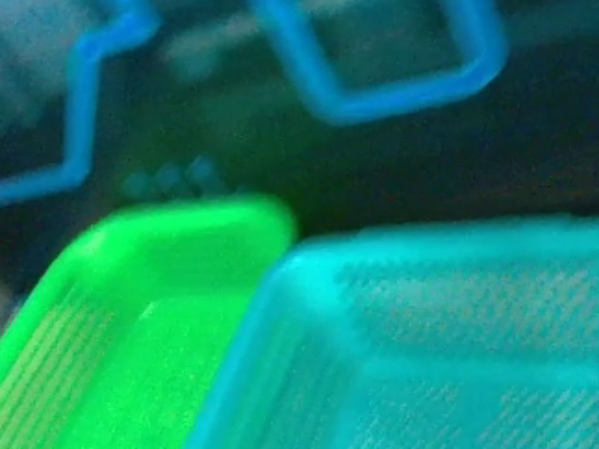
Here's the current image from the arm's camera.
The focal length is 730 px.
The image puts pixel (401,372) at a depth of 20.6 in.
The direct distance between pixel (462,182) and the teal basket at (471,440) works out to 7.4 in.
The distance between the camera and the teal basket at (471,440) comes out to 18.1 in.
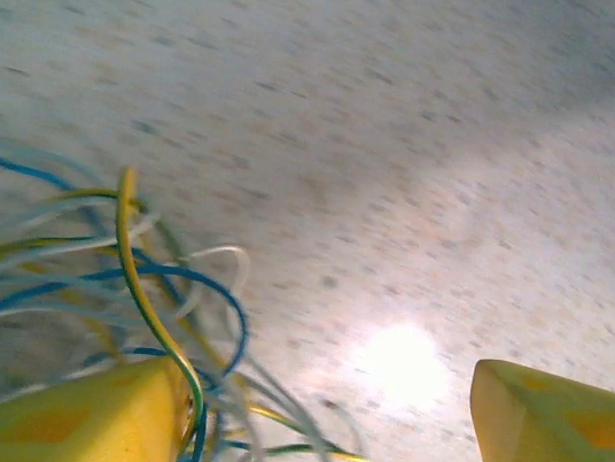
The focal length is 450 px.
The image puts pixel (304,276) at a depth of 5.8 in.
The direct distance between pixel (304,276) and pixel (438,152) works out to 2.7 in.
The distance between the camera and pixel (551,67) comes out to 7.2 in.
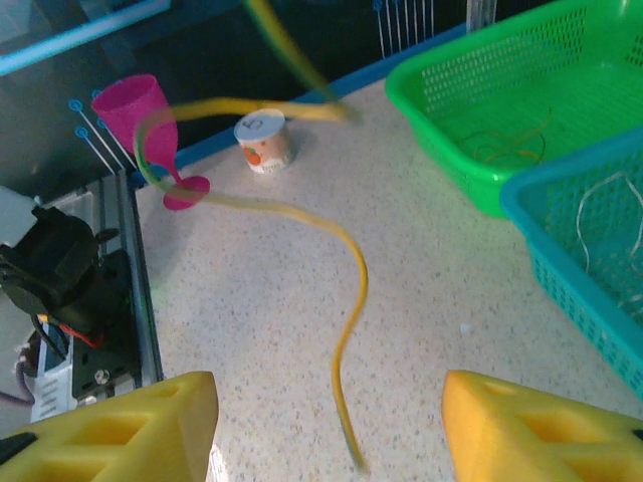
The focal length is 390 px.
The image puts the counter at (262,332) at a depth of 16.0 in.
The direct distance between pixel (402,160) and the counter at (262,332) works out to 11.5 in.
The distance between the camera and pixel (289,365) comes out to 14.8 in.
